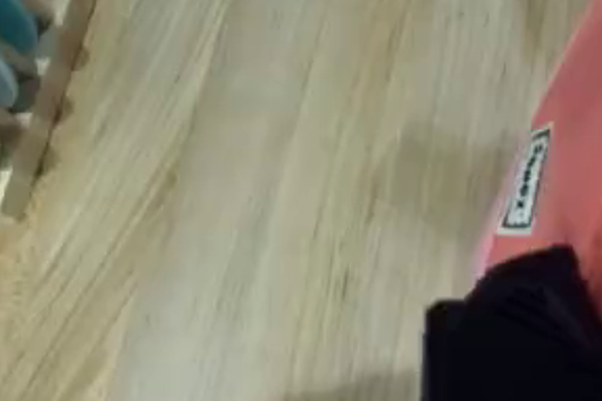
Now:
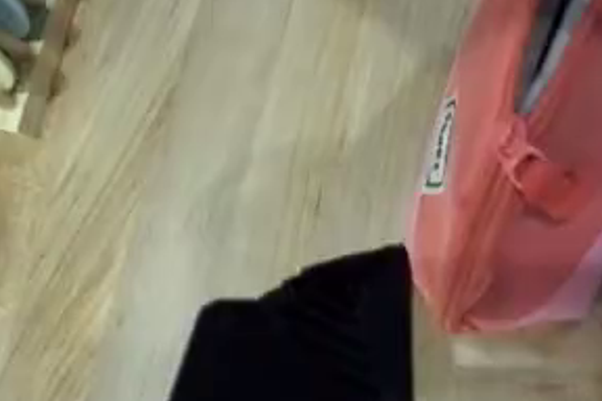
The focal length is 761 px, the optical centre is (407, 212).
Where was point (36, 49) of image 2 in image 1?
[24, 121]
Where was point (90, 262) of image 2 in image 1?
[77, 361]
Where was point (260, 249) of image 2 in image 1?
[277, 341]
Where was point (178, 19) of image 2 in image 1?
[184, 87]
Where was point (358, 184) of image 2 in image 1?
[390, 263]
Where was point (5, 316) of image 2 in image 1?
out of view
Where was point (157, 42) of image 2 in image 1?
[160, 112]
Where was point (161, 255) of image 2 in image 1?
[161, 351]
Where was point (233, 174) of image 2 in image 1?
[245, 255]
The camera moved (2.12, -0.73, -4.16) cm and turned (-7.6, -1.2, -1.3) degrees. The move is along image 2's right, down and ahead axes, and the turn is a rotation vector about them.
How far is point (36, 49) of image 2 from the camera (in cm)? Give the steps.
Same point in image 1: (24, 121)
Lens distortion: small
With the camera's turn undone = (24, 121) rotated by (7.6, 1.2, 1.3) degrees = (38, 9)
Parallax in y = 9 - 49 = -40 px
Pixels from centre = 9 - 212 = -203 px
Depth = (focal length * move down - pixels from centre * move ahead) / parallax = (761 * (-0.73) - (-203) * (-4.16)) / (-40) = (-555.53 - 844.48) / (-40) = -1400.01 / (-40) = 35.0 cm
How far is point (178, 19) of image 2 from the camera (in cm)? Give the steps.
Same point in image 1: (184, 87)
Lens distortion: small
With the camera's turn undone = (184, 87) rotated by (7.6, 1.2, 1.3) degrees = (199, -24)
Parallax in y = -24 - 19 = -43 px
Pixels from centre = -24 - 212 = -236 px
Depth = (focal length * move down - pixels from centre * move ahead) / parallax = (761 * (-0.73) - (-236) * (-4.16)) / (-43) = (-555.53 - 981.76) / (-43) = -1537.29 / (-43) = 35.8 cm
